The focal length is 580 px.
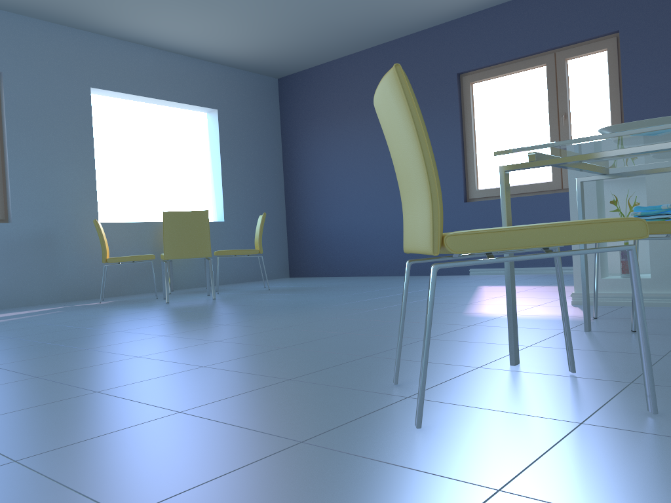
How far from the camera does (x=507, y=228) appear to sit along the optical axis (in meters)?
1.10

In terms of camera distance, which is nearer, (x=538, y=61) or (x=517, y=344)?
(x=517, y=344)

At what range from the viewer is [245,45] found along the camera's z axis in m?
6.04

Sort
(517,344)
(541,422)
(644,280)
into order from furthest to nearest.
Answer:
(644,280), (517,344), (541,422)

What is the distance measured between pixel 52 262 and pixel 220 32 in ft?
8.76

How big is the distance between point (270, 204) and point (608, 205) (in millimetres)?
4619

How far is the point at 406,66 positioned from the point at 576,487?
18.7 feet

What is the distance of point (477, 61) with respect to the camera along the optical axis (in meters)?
5.53

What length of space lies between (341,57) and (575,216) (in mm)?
4399

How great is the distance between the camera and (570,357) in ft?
4.80

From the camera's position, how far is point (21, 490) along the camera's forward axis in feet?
3.02

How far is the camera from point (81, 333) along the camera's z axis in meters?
2.90

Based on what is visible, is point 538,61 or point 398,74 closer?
point 398,74

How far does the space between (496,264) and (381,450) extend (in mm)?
4715

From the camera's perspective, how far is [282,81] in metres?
7.23

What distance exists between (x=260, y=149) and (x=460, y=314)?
477 cm

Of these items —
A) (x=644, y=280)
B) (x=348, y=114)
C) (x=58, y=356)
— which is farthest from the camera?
(x=348, y=114)

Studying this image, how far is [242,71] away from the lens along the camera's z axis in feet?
22.5

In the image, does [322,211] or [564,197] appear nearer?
[564,197]

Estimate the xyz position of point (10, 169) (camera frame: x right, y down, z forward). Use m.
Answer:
(-2.73, -0.68, 4.88)

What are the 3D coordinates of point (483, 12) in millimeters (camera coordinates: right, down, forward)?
(1395, -2251, 5462)

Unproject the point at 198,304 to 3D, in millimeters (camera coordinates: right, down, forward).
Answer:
(-984, 380, 4185)

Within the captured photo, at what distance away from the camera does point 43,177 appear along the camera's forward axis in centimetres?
508
